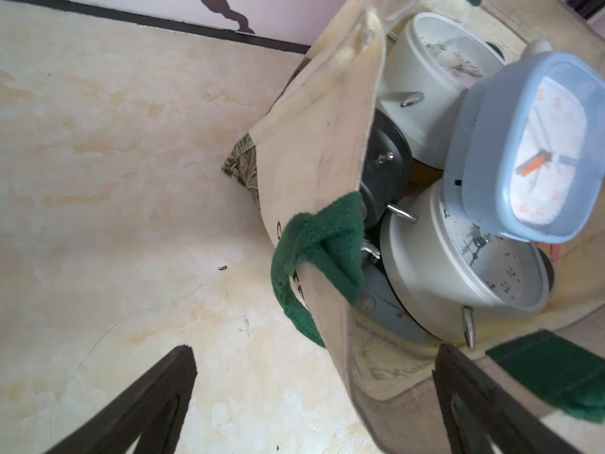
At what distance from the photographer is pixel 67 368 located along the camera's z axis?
8.11 inches

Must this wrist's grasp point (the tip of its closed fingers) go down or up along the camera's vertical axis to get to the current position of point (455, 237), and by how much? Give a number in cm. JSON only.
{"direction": "up", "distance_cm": 4.1}

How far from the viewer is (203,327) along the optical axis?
0.794 feet

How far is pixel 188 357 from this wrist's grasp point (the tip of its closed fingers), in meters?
0.049

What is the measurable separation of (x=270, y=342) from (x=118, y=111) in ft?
0.904

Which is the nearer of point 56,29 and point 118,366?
point 118,366

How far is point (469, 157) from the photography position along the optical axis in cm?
14.1

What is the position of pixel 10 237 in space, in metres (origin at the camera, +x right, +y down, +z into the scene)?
(-0.239, 0.008, 0.216)

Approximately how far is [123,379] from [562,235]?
32.5 cm

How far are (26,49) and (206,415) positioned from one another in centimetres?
37.5

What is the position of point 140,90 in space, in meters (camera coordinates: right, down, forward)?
(-0.181, -0.144, 0.285)

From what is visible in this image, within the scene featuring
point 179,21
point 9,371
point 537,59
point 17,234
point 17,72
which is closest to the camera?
point 537,59

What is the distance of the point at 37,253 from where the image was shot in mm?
218

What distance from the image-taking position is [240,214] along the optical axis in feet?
0.925

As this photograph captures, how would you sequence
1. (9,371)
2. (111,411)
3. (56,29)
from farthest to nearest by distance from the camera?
(56,29), (9,371), (111,411)

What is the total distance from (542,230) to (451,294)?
0.061m

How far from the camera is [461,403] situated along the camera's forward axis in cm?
7.6

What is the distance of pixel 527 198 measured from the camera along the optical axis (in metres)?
0.138

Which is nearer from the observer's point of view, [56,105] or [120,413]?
[120,413]

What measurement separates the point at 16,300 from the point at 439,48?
1.226ft

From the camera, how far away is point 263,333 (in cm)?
25.7

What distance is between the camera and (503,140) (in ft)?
0.415

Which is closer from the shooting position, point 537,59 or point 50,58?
point 537,59

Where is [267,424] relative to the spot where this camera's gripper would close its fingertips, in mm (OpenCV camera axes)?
(-35, 120, 141)

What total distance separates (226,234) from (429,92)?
0.217m

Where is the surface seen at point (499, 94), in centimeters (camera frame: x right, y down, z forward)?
(10.8, -6.8, 13.3)

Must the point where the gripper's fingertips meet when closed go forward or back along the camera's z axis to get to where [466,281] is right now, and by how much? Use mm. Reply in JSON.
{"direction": "forward", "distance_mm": 61}
